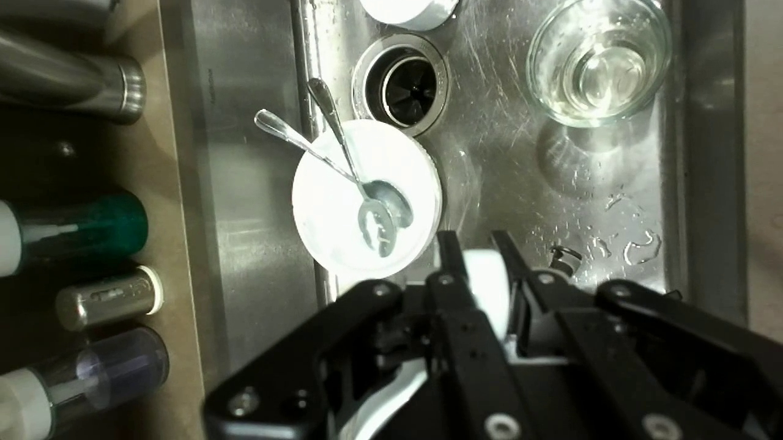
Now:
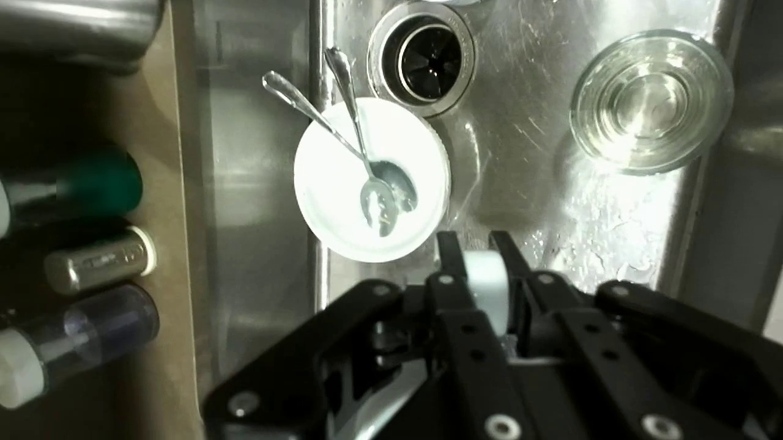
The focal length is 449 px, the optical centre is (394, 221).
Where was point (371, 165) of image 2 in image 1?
[364, 187]
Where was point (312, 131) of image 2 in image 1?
[306, 161]
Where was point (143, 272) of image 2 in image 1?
[151, 311]
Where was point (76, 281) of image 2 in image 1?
[83, 315]
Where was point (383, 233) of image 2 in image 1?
[383, 253]
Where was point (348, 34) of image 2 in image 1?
[332, 76]
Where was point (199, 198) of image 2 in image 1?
[200, 228]
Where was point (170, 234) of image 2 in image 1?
[175, 266]
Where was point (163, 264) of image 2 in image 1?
[170, 302]
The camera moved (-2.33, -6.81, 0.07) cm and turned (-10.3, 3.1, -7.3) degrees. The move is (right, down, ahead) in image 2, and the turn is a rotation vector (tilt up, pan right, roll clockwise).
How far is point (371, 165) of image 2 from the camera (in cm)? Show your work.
In image 1: (364, 187)
Lens distortion: small
Corrected for the turn = (364, 187) rotated by (10.3, -3.1, 7.3) degrees = (348, 98)
Parallax in y = 98 - 165 = -67 px
Pixels from centre = 98 - 221 = -123 px
Depth = (focal length × move down - pixels from centre × move ahead) / parallax = (449 × (-6.81) - (-123) × 0.07) / (-67) = (-3057.69 - (-8.61)) / (-67) = -3049.08 / (-67) = 45.5 cm
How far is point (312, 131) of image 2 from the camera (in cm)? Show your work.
In image 1: (306, 161)
Lens distortion: small
Corrected for the turn = (306, 161) rotated by (10.3, -3.1, 7.3) degrees = (290, 62)
Parallax in y = 62 - 131 = -69 px
Pixels from centre = 62 - 221 = -159 px
Depth = (focal length × move down - pixels from centre × move ahead) / parallax = (449 × (-6.81) - (-159) × 0.07) / (-69) = (-3057.69 - (-11.13)) / (-69) = -3046.56 / (-69) = 44.2 cm
